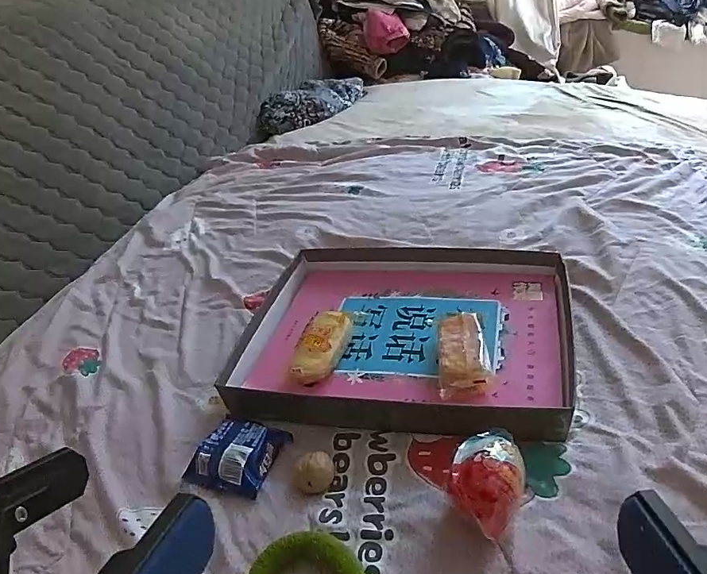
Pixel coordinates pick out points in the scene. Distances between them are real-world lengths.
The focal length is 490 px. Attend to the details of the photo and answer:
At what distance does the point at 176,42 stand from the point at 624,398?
1.283 metres

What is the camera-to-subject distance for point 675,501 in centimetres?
25.9

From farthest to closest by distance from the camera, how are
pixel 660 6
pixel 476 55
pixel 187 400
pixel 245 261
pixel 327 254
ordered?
pixel 660 6 → pixel 476 55 → pixel 245 261 → pixel 327 254 → pixel 187 400

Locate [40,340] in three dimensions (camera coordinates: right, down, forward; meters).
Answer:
(-0.455, 0.059, 0.601)

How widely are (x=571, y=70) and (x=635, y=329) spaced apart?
9.687ft

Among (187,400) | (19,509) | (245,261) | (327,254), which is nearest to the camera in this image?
(19,509)

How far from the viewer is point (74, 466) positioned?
5.91 inches

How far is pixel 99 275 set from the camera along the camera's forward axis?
72.4cm

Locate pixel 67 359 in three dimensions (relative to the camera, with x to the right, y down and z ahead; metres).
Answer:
(-0.373, 0.079, 0.552)

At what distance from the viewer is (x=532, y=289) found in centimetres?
50.1

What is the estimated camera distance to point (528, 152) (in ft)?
2.868

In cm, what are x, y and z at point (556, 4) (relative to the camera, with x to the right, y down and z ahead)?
(119.1, -185.4, 254.3)

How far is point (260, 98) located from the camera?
1.494m

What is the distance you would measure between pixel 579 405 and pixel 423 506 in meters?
0.160

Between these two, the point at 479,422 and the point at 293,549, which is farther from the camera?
the point at 479,422

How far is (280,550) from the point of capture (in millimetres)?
282

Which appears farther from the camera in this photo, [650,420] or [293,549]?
[650,420]

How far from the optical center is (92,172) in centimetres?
88.0

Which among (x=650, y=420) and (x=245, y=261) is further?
(x=245, y=261)

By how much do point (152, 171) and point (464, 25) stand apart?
1935 mm

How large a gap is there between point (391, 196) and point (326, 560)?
0.576 meters

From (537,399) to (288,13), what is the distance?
1799 mm

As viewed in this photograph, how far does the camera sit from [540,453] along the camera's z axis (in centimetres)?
33.0
